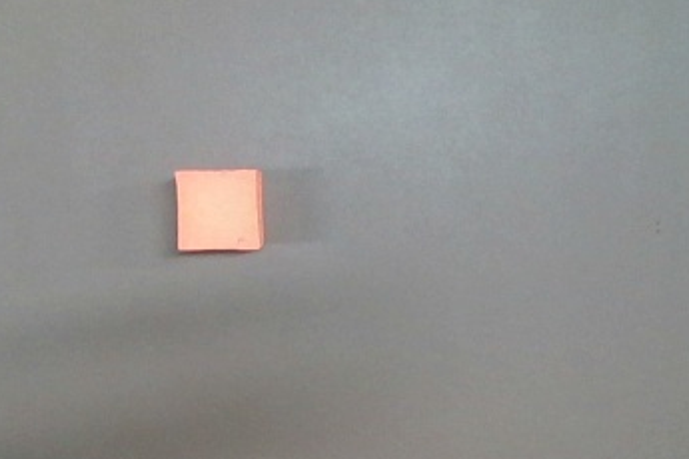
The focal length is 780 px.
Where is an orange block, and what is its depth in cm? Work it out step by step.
Location: (220, 202)
Opposite edges: (178, 210), (262, 210)
Size in pixels = 262 - 178 = 84 px
Actual size ~ 6.4 cm
Distance = focal length * actual size / size in pixels = 780 * 6.4 / 84 = 59.4 cm
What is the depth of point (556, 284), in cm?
64.6
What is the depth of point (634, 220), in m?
0.636
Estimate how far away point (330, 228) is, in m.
0.640
